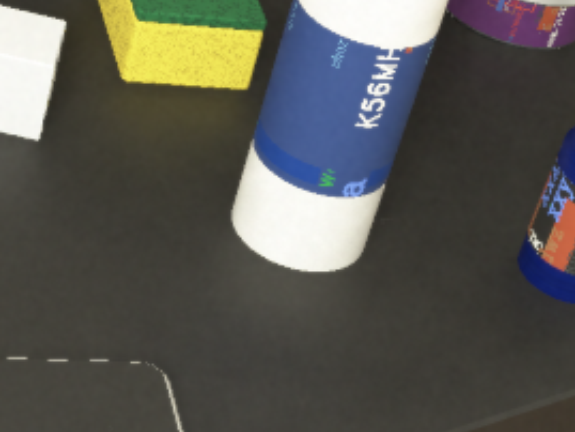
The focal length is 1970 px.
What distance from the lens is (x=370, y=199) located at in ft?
2.717

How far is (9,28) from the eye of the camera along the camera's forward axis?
85.7 cm

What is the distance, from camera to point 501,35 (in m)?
1.030

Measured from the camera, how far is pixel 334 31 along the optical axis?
0.772 meters

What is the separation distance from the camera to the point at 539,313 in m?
0.855
